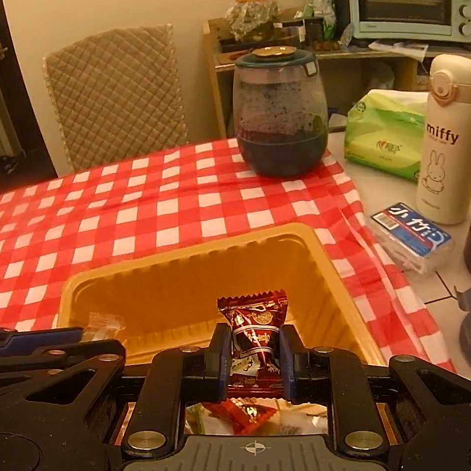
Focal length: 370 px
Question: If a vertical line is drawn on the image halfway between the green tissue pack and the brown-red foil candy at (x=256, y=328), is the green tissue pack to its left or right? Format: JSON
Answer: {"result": "right"}

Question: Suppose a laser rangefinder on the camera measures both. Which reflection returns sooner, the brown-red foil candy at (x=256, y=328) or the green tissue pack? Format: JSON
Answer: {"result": "the brown-red foil candy"}

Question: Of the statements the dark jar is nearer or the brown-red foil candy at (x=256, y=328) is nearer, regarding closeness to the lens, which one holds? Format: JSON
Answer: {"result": "the brown-red foil candy is nearer"}

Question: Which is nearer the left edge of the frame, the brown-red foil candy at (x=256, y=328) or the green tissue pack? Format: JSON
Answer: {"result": "the brown-red foil candy"}

